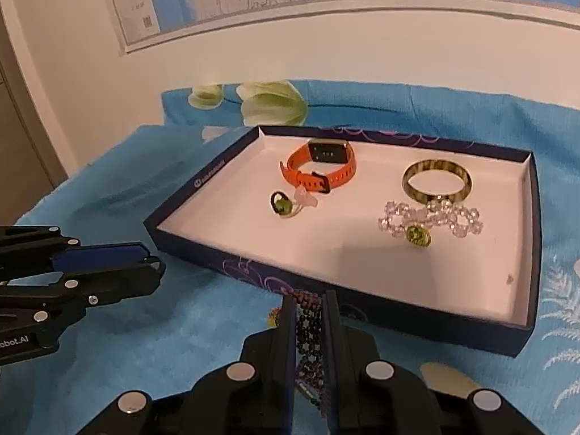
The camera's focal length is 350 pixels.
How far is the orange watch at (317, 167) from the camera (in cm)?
35.0
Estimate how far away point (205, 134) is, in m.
0.479
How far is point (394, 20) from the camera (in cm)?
34.2
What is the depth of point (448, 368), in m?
0.169
